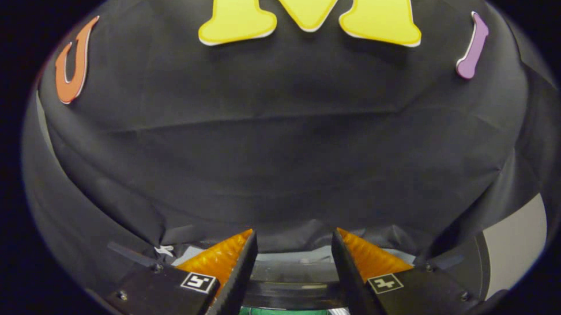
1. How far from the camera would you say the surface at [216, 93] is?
Maybe 30.1 cm.
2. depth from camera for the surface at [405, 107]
Approximately 32.6 cm.
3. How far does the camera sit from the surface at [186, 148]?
Depth: 39.3 cm.
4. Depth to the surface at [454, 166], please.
The depth is 45.5 cm.
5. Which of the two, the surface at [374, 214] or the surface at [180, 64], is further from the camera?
the surface at [374, 214]
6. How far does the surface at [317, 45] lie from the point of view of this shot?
Close to 24.0 cm.
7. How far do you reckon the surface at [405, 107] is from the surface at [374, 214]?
Roughly 56.0 cm.
